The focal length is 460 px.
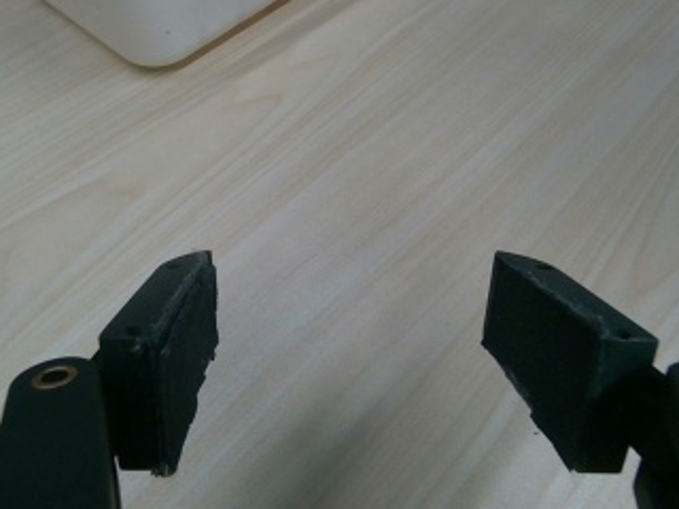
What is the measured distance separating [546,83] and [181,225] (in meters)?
0.180

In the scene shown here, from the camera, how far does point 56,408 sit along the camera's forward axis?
0.059 metres

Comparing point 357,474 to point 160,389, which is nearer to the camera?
point 160,389

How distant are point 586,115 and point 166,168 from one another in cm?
18.8

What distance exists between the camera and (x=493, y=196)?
189 millimetres

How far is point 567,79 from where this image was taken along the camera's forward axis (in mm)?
225

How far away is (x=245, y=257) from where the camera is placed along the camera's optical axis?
0.569 feet

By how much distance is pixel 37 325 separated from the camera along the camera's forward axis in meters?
0.158

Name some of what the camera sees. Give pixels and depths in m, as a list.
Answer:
- tray (160, 28): 0.206 m

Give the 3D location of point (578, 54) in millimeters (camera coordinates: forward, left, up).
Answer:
(235, -118, 100)

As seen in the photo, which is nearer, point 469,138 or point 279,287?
point 279,287

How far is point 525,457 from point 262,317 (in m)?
0.094

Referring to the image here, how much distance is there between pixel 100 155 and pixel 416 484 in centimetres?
18.2

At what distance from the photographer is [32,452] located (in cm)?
5.1

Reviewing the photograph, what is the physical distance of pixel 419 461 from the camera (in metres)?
0.139

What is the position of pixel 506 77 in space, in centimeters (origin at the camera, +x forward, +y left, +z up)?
(22.6, -8.0, 8.5)

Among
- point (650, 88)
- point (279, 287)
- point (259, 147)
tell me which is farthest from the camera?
point (650, 88)

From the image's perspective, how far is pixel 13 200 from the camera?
0.610 feet
